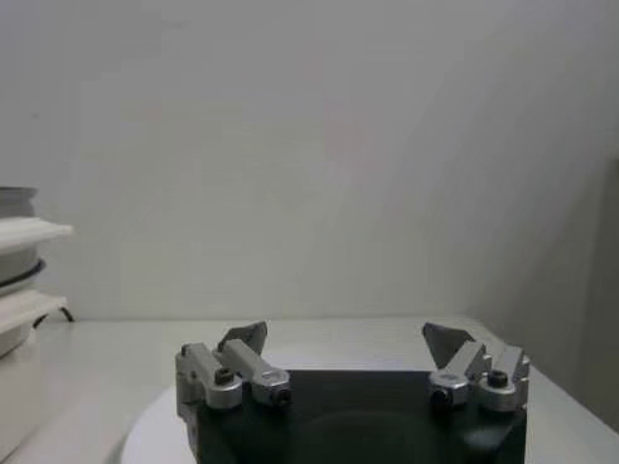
Operator: What's the depth to the point at (406, 233)?
Robot: 68 cm or so.
Operator: Out of the point at (172, 417) and the point at (8, 22), which one is the farther away?
Robot: I think the point at (8, 22).
Operator: What's the distance to the point at (101, 68) from the camera position?
Robot: The camera is 64 cm from the point at (101, 68).
Operator: How far does the camera sit from the point at (583, 68)?
Robot: 66 cm or so.
Operator: Depth estimate for the point at (59, 170), please.
Robot: Around 66 cm.
Operator: Camera distance of the point at (262, 48)?
Robot: The camera is 64 cm from the point at (262, 48).
